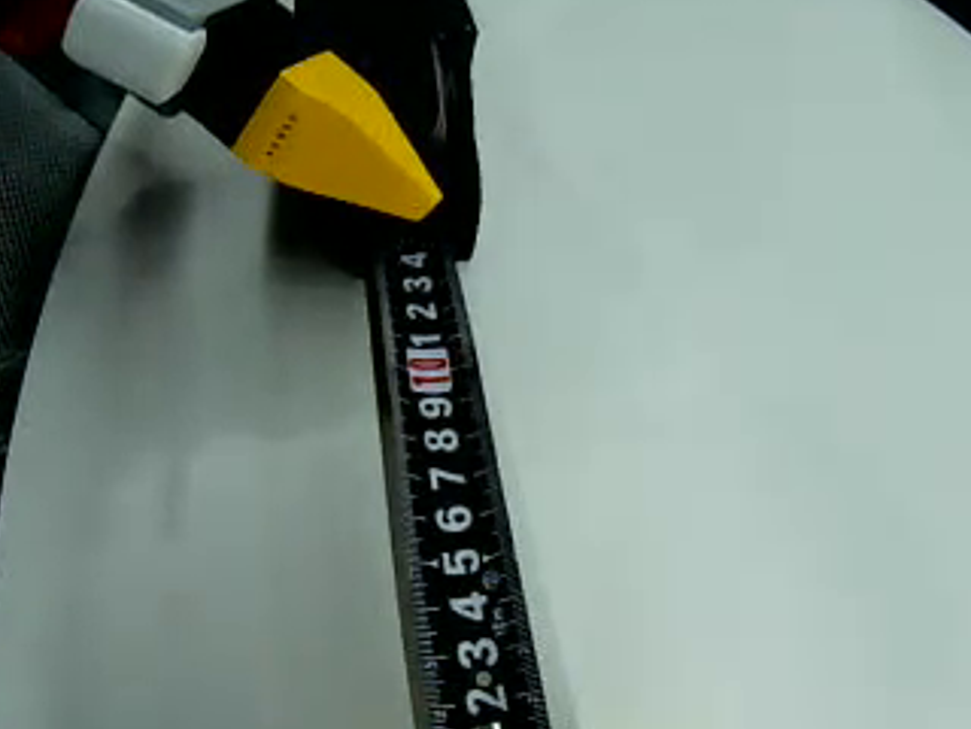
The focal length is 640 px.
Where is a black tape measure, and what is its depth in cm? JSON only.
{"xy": [468, 630], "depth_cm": 11.6}
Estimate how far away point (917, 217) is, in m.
0.185
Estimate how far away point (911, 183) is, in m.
0.193
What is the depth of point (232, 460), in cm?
15.6
